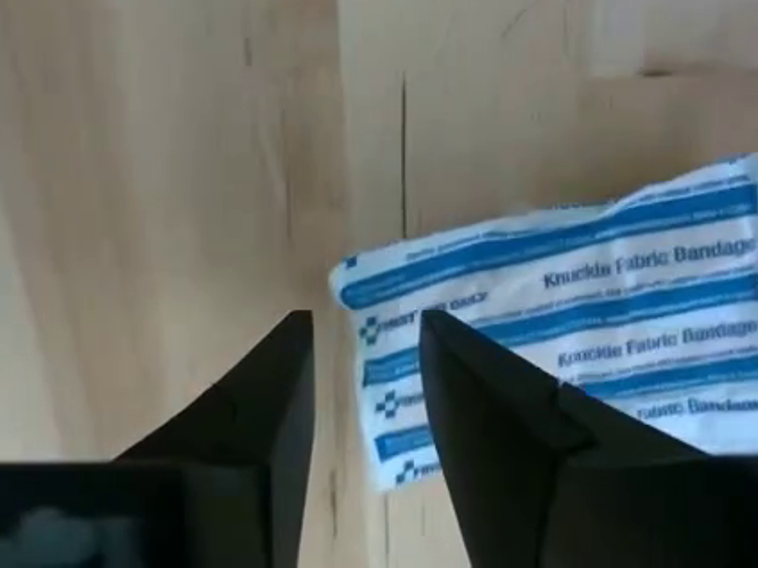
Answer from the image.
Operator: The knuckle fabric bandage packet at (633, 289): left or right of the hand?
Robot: right
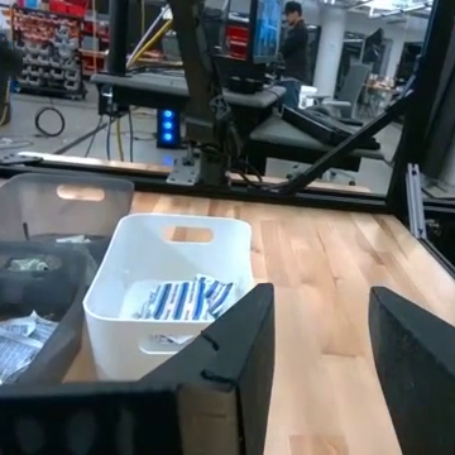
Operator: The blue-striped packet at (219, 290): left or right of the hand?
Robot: left
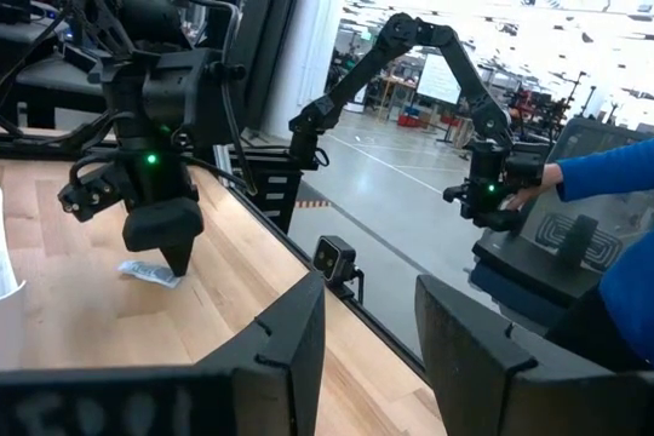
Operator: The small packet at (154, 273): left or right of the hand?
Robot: left
